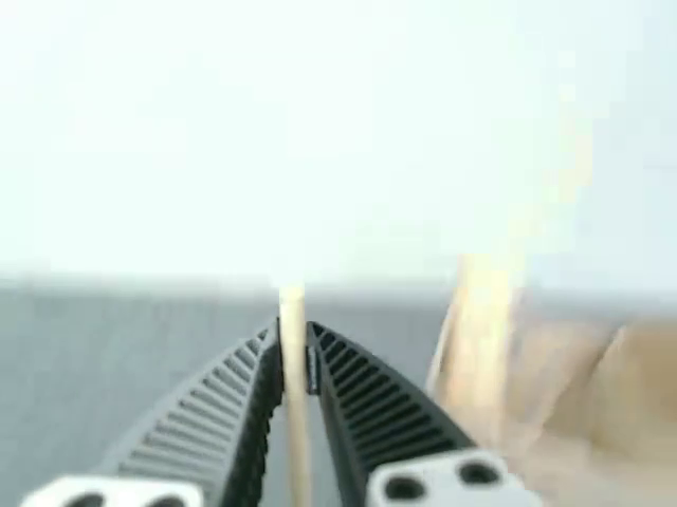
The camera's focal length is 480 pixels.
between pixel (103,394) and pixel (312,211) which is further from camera Pixel (312,211)
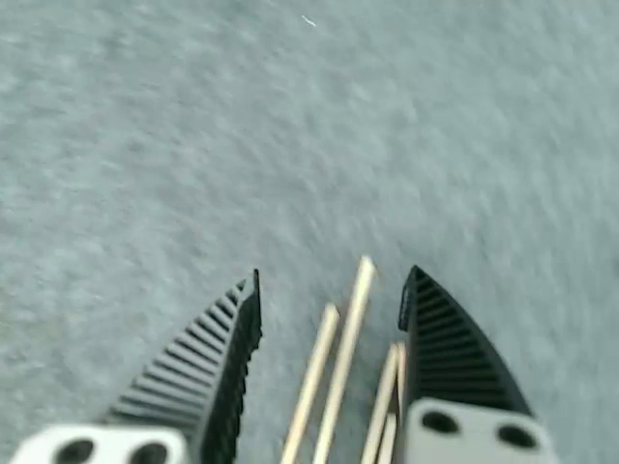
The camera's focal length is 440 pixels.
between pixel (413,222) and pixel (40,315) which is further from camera Pixel (413,222)
